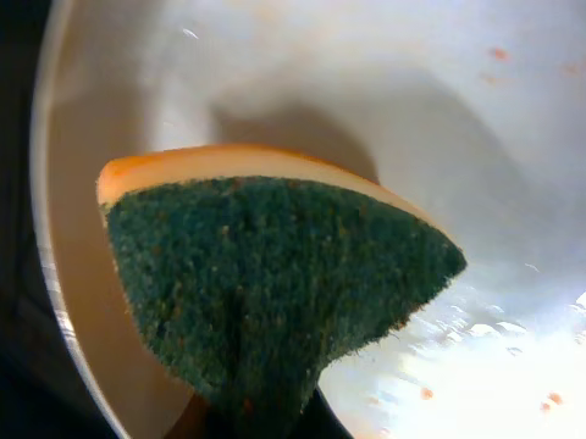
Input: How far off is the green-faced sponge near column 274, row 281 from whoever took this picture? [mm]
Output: about 65 millimeters
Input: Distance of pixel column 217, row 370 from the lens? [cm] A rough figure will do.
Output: about 7 centimeters
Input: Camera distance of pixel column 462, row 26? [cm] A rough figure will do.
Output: about 9 centimeters
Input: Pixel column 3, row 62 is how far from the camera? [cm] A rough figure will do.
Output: about 10 centimeters
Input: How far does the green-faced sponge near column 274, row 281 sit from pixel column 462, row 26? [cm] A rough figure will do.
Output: about 7 centimeters
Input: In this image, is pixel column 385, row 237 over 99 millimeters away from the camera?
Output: no
